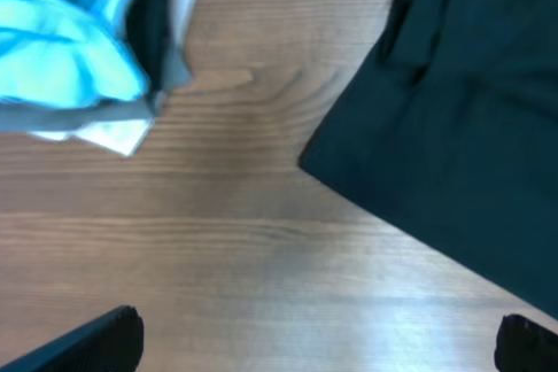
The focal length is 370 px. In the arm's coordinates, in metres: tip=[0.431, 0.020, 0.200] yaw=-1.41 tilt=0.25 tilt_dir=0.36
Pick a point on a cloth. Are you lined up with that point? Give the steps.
Cloth: pixel (28, 38)
Going straight down, the gripper lands at: (334, 181)
Offset right in the picture ≈ -0.150 m
Offset up in the picture ≈ 0.090 m
Picture right, in the arm's axes = (cos(yaw), sin(yaw)) = (cos(-1.41), sin(-1.41)) = (0.160, -0.987)
Picture up, in the arm's axes = (-sin(yaw), cos(yaw)) = (0.987, 0.160)
Move = offset right × picture right + offset up × picture up = -0.150 × (0.160, -0.987) + 0.090 × (0.987, 0.160) = (0.065, 0.162) m
Goal = tip + move = (0.431, 0.020) + (0.065, 0.162) = (0.496, 0.182) m
Distance to move = √(0.065² + 0.162²) = 0.175 m
Lined up (within 0.02 m)? 0.175 ≥ 0.02, so no
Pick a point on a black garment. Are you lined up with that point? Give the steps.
Black garment: pixel (500, 137)
Going straight down, the gripper lands at: (334, 181)
Offset right in the picture ≈ 0.131 m
Offset up in the picture ≈ 0.038 m
Picture right, in the arm's axes = (cos(yaw), sin(yaw)) = (cos(-1.41), sin(-1.41)) = (0.160, -0.987)
Picture up, in the arm's axes = (-sin(yaw), cos(yaw)) = (0.987, 0.160)
Move = offset right × picture right + offset up × picture up = 0.131 × (0.160, -0.987) + 0.038 × (0.987, 0.160) = (0.058, -0.123) m
Goal = tip + move = (0.431, 0.020) + (0.058, -0.123) = (0.489, -0.103) m
Distance to move = √(0.058² + (-0.123)²) = 0.136 m
Lined up (within 0.02 m)? 0.136 ≥ 0.02, so no
